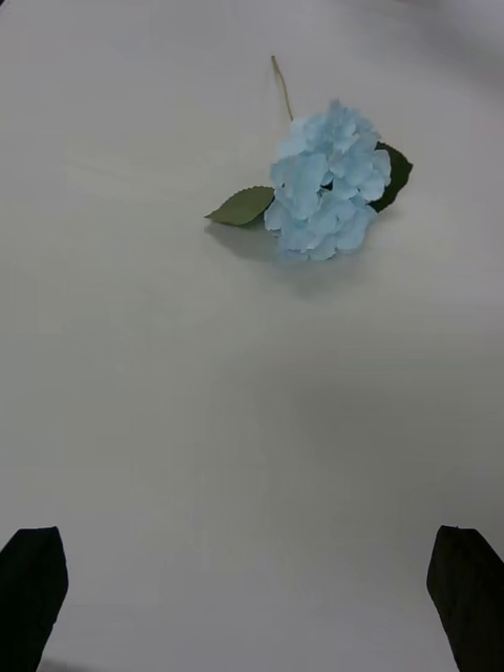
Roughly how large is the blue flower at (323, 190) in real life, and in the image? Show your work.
Physical size ≈ 15.2 cm
Opposite edges: (295, 257), (356, 112)
Size in the image = √((356 - 295)² + (257 - 112)²) = 157 px
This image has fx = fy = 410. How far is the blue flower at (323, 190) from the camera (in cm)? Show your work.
Distance from the camera = focal length · physical size / size in the image = 410 · 15.2 / 157 = 39.7 cm
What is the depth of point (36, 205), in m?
0.443
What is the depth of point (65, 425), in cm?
37.6
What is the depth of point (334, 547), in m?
0.369
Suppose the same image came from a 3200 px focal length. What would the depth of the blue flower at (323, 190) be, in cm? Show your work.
Distance from the camera = focal length · physical size / size in the image = 3200 · 15.2 / 157 = 309.8 cm
